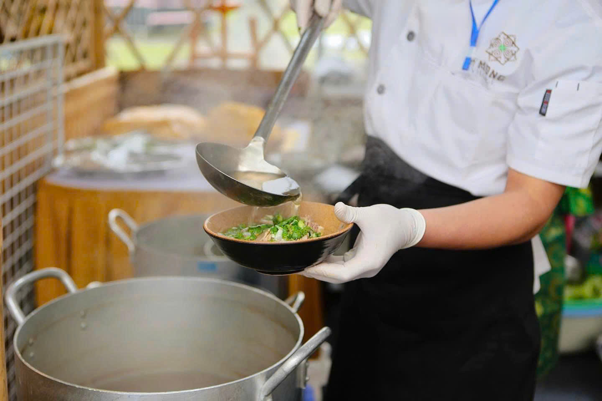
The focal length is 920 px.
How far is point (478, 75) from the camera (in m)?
1.316
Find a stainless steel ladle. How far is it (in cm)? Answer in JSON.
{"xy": [250, 160], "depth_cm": 123.4}
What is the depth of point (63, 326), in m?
1.262
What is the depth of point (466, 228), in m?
1.219
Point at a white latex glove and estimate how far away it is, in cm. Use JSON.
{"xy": [370, 242], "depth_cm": 114.7}
